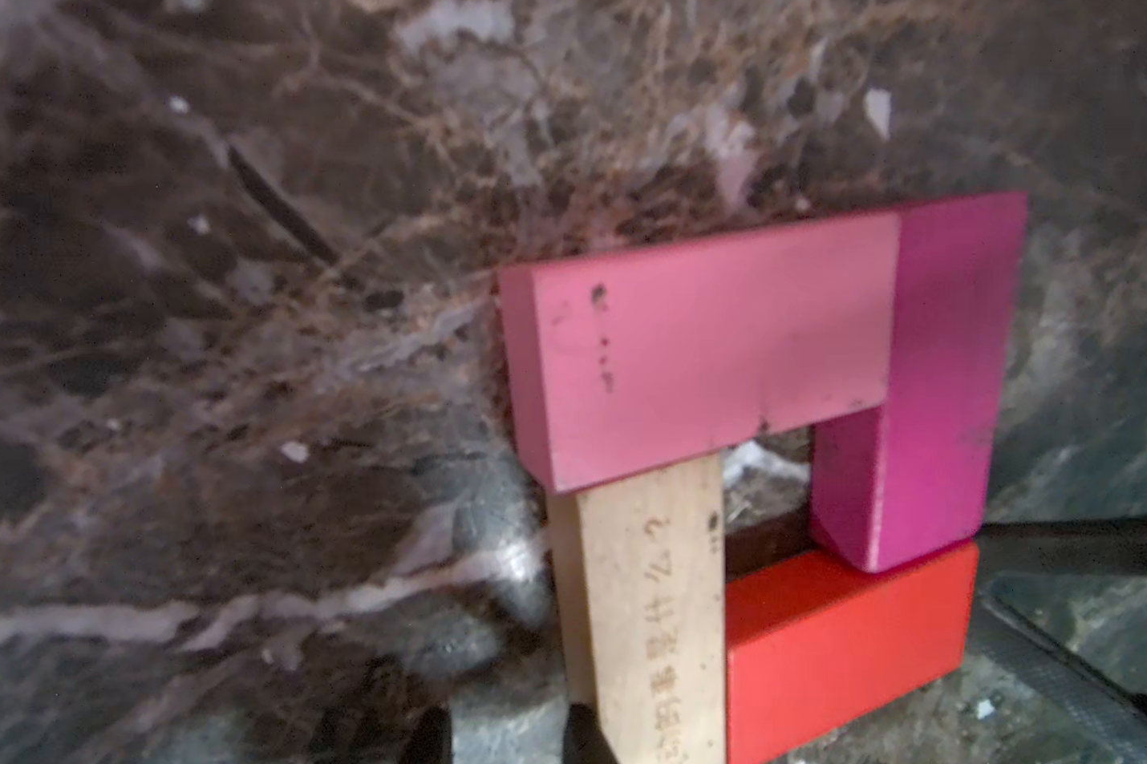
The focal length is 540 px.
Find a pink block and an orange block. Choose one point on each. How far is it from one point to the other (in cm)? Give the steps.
Pink block: at (678, 348), depth ~ 7.5 cm
Orange block: at (844, 638), depth ~ 10.2 cm
Offset across the image ~ 6.2 cm
Depth offset = 10.2 - 7.5 = 2.7 cm
Distance = sqrt(offset across the image**2 + depth offset**2) = sqrt(6.2**2 + 2.7**2) = 6.8 cm
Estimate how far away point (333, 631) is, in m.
0.086
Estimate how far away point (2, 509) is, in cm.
6.8
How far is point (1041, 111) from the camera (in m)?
0.105
